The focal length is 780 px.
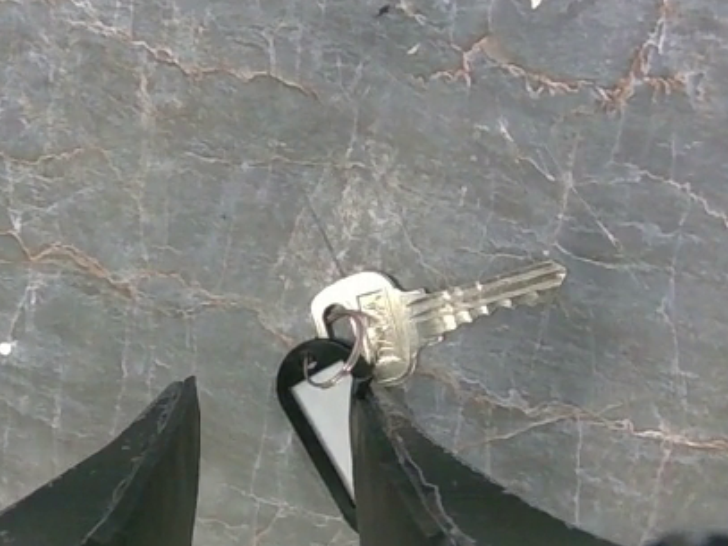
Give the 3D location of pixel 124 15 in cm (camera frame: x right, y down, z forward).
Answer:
(-5.8, -6.1, 18.2)

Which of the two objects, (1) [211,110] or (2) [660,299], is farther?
(1) [211,110]

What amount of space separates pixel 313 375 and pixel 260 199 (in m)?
0.041

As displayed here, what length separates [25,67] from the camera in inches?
7.45

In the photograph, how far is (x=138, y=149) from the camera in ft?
0.598

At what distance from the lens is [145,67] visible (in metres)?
0.181

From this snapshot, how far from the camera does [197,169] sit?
17.8cm

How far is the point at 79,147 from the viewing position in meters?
0.186

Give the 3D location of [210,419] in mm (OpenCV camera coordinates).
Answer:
(-37, 35, 180)

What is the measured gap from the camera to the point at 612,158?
0.157 m

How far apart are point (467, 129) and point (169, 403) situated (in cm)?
8.3

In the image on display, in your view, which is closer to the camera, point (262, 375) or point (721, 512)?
point (721, 512)

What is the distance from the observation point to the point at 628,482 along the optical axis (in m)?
0.158

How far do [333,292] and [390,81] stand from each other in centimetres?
4.7

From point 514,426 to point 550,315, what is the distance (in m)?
0.024

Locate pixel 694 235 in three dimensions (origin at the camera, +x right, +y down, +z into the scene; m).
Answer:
(0.062, -0.007, 0.154)

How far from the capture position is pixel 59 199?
18.8 cm

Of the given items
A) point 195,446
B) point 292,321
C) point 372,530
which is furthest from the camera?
point 292,321

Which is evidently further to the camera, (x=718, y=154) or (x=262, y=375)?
(x=262, y=375)

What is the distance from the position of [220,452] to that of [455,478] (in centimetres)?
9.6

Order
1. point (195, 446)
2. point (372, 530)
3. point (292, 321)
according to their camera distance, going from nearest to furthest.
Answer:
point (372, 530) → point (195, 446) → point (292, 321)

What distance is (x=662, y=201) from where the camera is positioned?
15.5 centimetres

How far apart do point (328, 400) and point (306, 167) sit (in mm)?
52
